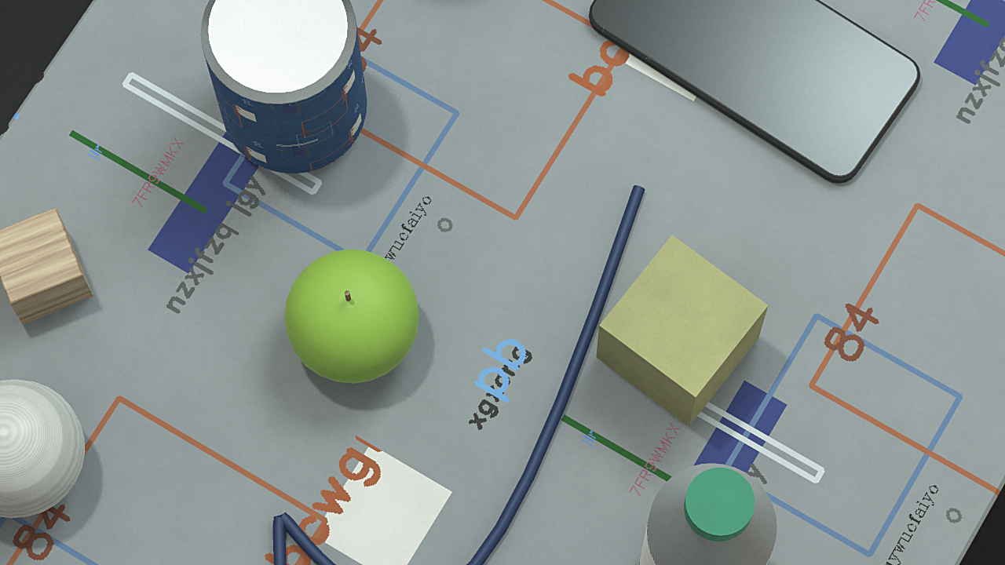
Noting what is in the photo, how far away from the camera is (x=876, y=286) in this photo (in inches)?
57.64

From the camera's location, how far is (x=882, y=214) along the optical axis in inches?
58.07

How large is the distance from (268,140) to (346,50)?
0.247 ft

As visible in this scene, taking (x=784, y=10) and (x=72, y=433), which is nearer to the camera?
(x=72, y=433)

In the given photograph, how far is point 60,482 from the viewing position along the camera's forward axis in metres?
1.391

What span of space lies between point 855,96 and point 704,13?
0.088 meters

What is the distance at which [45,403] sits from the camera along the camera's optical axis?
1.390m

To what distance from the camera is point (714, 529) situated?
125.9 cm

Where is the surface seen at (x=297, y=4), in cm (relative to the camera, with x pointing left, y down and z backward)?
(9.7, -13.2, -139.1)

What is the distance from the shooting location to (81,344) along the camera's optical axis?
145.8 cm

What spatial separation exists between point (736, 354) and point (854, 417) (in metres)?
0.072

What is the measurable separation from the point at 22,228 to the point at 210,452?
14.3cm

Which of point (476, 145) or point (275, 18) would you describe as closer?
point (275, 18)

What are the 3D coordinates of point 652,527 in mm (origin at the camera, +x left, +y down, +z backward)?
(-67, 110, -1308)

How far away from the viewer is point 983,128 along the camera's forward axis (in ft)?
4.882

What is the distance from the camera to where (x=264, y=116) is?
140.0cm

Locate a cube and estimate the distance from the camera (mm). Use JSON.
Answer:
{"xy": [40, 267], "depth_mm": 1430}

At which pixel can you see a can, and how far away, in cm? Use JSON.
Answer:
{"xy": [286, 79], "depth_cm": 138.0}
